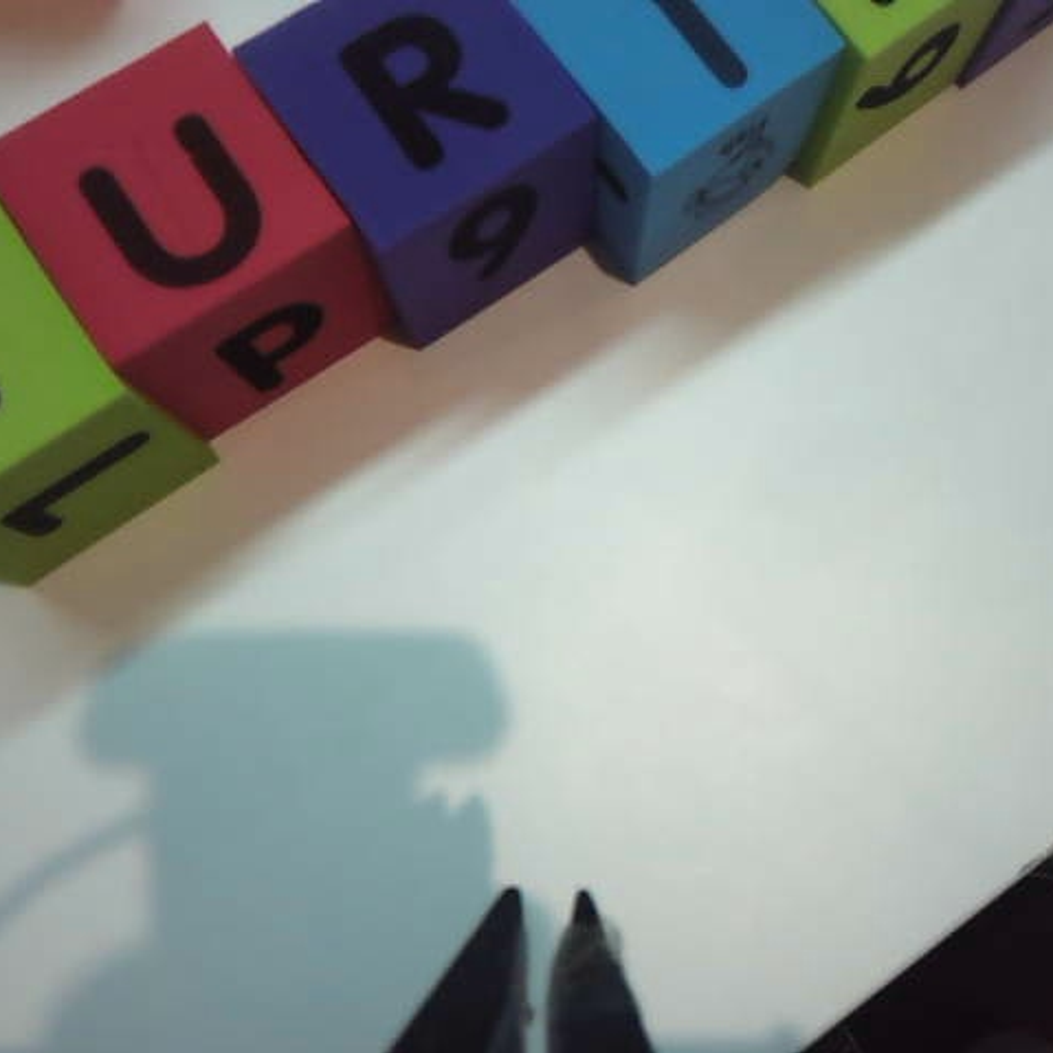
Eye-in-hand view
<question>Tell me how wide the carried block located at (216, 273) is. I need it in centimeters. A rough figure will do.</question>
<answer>~5 centimeters</answer>
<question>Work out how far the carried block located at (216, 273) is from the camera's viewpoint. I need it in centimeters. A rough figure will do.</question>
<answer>~18 centimeters</answer>
